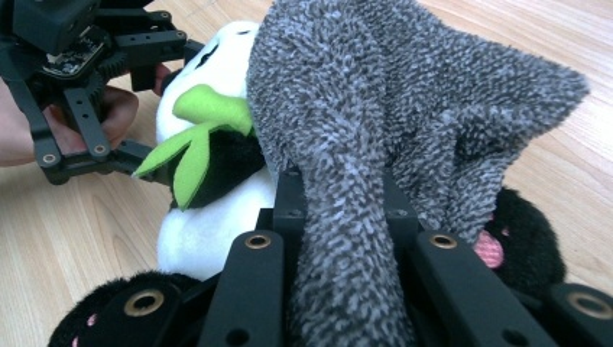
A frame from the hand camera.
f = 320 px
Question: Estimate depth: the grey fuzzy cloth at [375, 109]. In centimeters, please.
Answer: 9.5 centimeters

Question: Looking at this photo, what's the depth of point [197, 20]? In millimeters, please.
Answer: 359 millimeters

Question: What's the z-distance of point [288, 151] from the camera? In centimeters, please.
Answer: 9.3 centimeters

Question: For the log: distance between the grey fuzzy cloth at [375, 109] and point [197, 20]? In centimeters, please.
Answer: 34.0 centimeters

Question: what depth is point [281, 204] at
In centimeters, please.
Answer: 8.1 centimeters

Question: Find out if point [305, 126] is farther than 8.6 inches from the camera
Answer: no

